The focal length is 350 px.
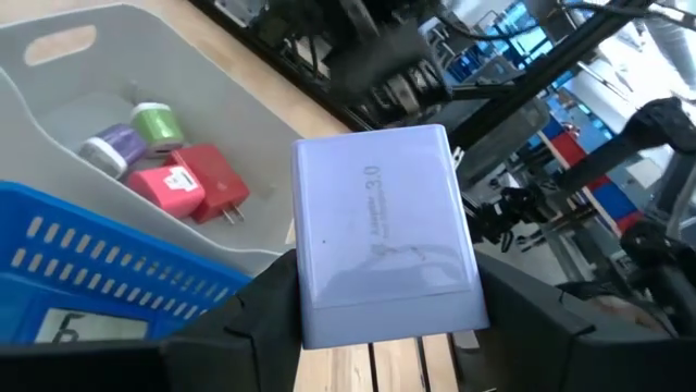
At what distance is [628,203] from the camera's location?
2.752 m

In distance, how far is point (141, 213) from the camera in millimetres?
192

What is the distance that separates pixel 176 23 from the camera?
427mm

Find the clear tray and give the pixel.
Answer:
(65, 99)

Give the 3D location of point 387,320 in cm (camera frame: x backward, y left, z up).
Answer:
(-8.7, -0.9, -3.0)

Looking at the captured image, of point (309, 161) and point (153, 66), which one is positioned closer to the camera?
point (309, 161)

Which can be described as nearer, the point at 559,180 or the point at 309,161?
the point at 309,161

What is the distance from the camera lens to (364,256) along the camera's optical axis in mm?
91

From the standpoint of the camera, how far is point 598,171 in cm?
65.5

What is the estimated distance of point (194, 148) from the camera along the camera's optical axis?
0.933ft

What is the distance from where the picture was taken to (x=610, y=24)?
1.652ft

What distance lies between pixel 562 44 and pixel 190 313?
613 mm

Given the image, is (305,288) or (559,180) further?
(559,180)

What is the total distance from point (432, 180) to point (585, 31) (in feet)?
1.911

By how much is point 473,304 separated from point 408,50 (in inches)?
6.78

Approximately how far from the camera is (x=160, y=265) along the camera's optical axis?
0.192m

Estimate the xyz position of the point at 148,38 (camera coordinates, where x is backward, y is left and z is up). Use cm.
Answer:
(-25.6, 14.9, 11.8)

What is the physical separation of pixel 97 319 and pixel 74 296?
0.018 metres
